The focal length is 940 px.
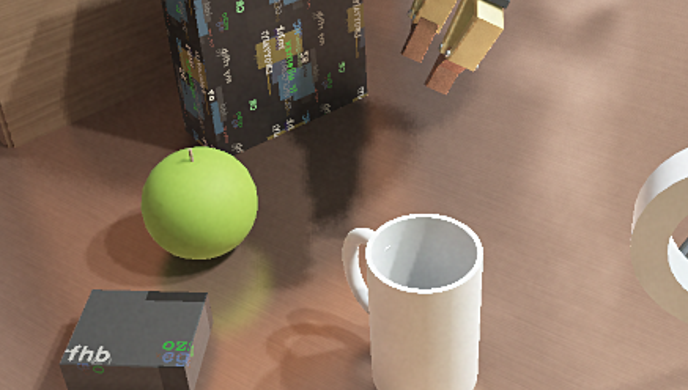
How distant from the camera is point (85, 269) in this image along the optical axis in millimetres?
702

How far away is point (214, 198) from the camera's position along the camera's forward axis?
2.151 feet

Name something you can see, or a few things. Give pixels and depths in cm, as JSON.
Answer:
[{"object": "mug", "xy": [421, 323], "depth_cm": 53.3}, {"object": "box", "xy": [263, 3], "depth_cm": 74.1}]

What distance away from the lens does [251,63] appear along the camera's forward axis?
0.763m

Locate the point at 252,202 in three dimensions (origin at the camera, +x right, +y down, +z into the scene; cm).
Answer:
(-6.5, 0.5, 68.1)

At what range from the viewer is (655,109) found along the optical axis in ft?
2.698

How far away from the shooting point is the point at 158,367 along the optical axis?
0.587 m

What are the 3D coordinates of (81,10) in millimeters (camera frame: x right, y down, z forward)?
(-224, -158, 806)

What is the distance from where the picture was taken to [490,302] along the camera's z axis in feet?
2.139

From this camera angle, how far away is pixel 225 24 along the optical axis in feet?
2.391

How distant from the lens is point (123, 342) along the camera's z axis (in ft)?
1.980
